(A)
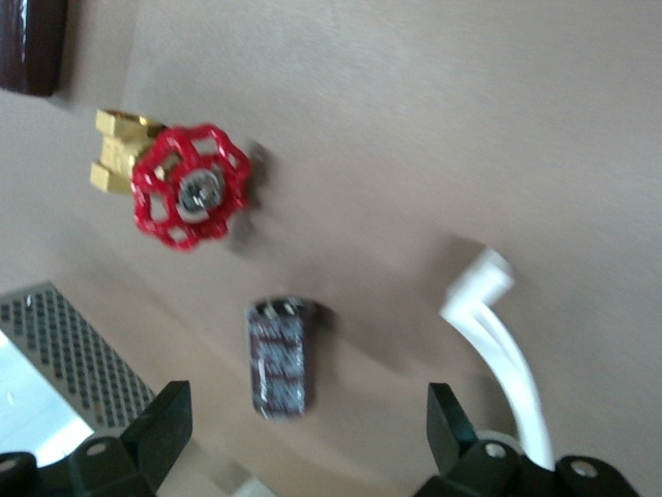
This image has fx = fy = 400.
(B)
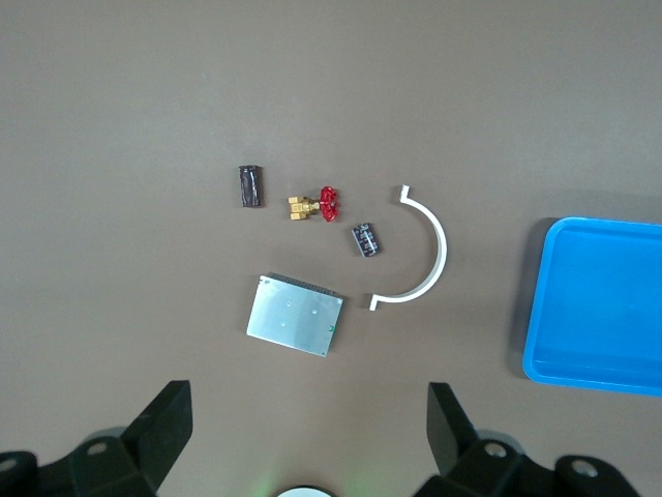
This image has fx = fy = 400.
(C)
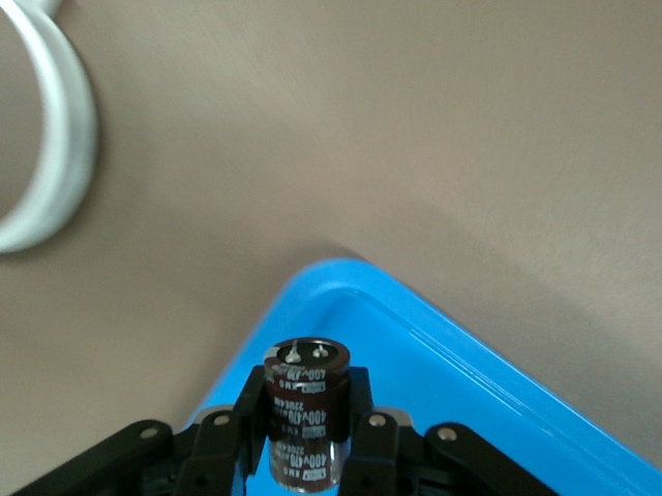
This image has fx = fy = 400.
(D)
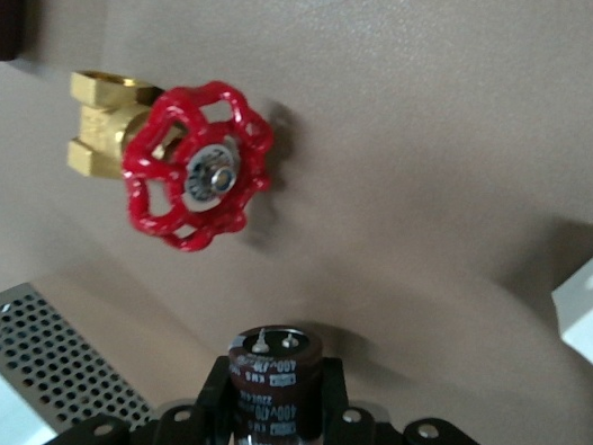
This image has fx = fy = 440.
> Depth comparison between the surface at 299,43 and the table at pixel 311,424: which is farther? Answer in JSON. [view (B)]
{"estimate": "table at pixel 311,424"}
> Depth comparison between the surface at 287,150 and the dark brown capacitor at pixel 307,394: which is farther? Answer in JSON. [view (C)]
{"estimate": "surface at 287,150"}
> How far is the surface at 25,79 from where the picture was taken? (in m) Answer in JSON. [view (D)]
{"estimate_m": 0.186}
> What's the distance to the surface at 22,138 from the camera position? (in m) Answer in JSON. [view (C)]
{"estimate_m": 0.240}
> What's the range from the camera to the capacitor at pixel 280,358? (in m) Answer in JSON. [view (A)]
{"estimate_m": 0.169}
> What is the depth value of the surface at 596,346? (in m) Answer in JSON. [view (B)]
{"estimate_m": 0.642}
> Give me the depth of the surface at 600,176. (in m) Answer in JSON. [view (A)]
{"estimate_m": 0.138}
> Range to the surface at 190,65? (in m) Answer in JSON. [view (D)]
{"estimate_m": 0.155}
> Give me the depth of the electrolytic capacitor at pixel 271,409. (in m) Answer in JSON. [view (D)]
{"estimate_m": 0.127}
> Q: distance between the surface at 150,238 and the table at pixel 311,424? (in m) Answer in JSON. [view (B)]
{"estimate_m": 0.412}
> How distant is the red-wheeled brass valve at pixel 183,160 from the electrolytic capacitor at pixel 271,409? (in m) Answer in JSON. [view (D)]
{"estimate_m": 0.076}
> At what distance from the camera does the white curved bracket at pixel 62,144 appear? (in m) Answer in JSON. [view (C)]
{"estimate_m": 0.218}
